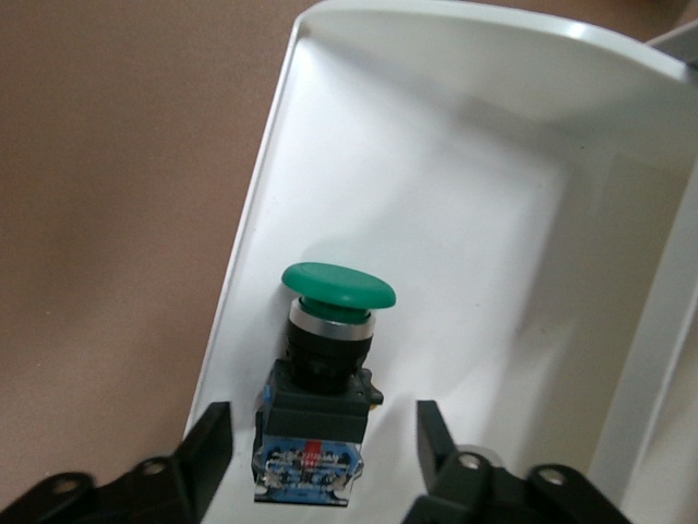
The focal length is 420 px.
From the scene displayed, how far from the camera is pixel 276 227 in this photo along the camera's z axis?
15.2 cm

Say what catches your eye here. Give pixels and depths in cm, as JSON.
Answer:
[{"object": "green-capped button", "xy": [327, 370], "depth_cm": 13.8}]

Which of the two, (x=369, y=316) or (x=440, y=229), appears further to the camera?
(x=440, y=229)

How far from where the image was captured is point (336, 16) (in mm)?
132

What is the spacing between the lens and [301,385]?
0.456 ft

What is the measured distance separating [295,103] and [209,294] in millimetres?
129

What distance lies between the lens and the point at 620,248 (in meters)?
0.171

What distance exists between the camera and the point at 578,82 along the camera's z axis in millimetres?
129

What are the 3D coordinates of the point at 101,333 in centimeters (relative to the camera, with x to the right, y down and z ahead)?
(-13.6, 3.8, 22.8)

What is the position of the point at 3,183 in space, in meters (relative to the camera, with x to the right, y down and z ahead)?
(-0.174, -0.040, 0.209)

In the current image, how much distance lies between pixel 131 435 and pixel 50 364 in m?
0.059

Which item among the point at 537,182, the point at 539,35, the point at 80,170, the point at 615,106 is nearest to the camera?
the point at 539,35

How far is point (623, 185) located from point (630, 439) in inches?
3.83

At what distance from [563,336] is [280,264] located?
4.76 inches

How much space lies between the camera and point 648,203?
0.167m

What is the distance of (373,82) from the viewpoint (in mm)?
152

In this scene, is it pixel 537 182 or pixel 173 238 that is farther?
pixel 173 238

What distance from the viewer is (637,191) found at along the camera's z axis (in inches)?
6.61
